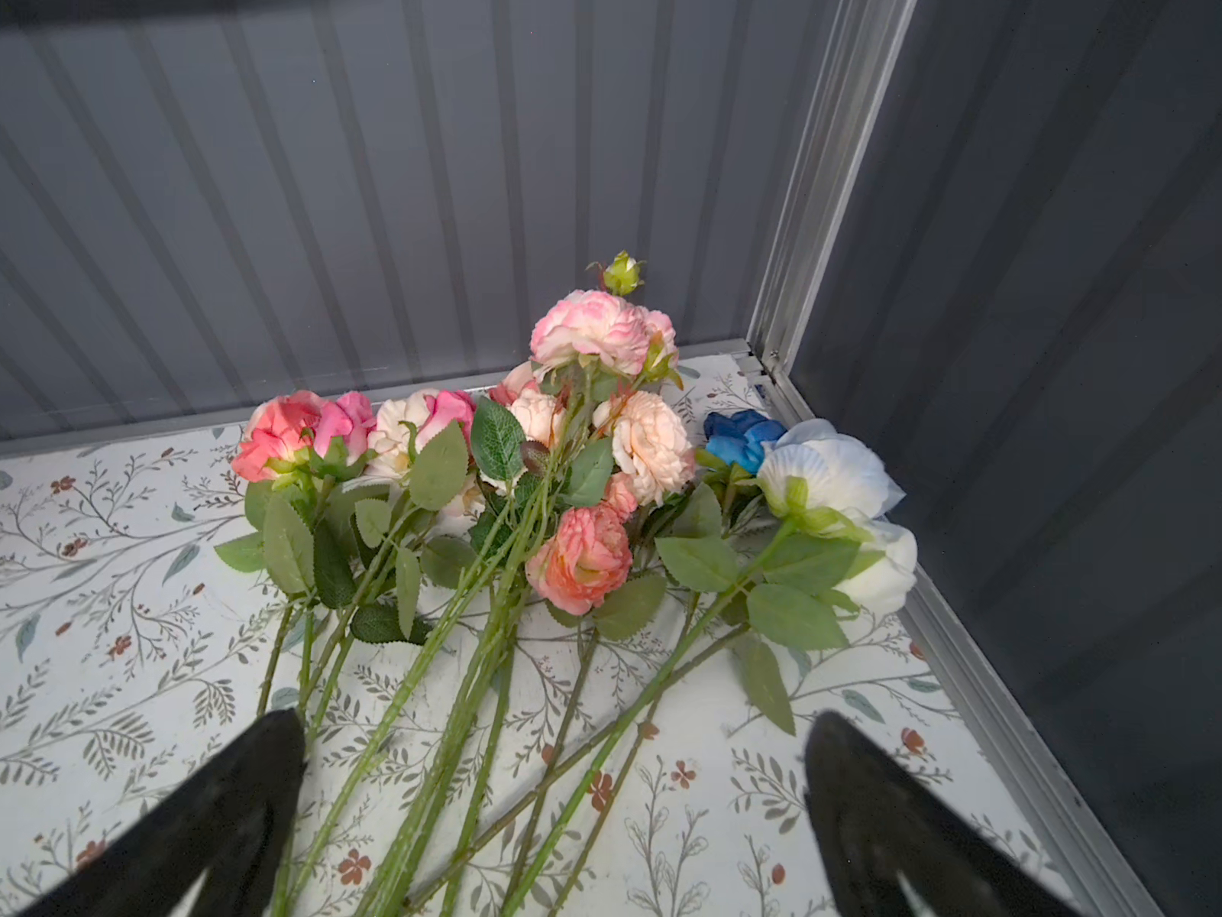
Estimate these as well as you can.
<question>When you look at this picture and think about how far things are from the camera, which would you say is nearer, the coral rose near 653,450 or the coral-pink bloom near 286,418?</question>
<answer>The nearer one is the coral rose.</answer>
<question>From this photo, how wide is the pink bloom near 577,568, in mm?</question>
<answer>About 51 millimeters.</answer>
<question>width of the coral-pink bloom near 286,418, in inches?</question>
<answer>Probably around 1.8 inches.</answer>
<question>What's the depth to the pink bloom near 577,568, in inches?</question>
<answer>Around 12.1 inches.</answer>
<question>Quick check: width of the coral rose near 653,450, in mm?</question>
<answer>It measures about 50 millimeters.</answer>
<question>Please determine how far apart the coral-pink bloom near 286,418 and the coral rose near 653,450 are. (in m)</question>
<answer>Somewhere around 0.281 meters.</answer>
